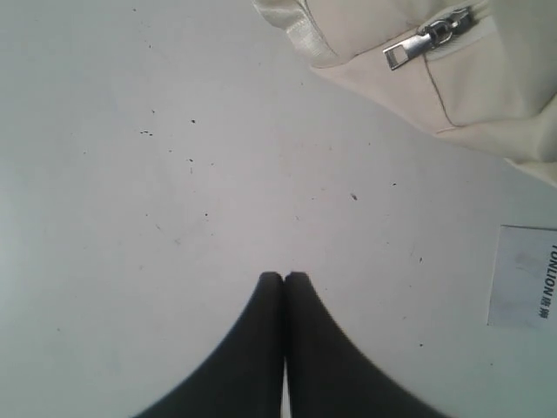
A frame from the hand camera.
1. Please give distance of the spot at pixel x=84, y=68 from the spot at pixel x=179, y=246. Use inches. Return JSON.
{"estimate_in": 5.5}
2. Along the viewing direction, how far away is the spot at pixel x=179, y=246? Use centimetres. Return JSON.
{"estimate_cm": 31.4}
